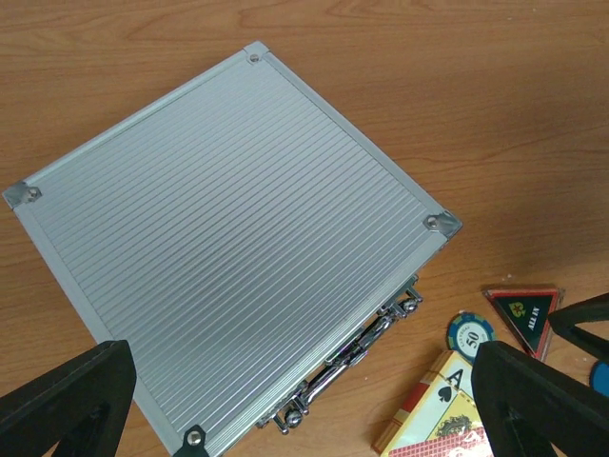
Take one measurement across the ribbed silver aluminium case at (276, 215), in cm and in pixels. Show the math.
Real size ≈ 20.1 cm
Edges: (93, 335), (378, 149)
Size in pixels = √((378 - 93)² + (335 - 149)²) = 340 px
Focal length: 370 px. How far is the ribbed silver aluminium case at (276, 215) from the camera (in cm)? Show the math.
Depth = focal length × real size / size in pixels = 370 × 20.1 / 340 = 21.9 cm
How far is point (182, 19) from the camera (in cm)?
35.9
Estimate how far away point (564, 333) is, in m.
0.246
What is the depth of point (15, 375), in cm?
25.6
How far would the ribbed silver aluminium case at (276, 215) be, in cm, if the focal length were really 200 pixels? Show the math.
Depth = focal length × real size / size in pixels = 200 × 20.1 / 340 = 11.8 cm
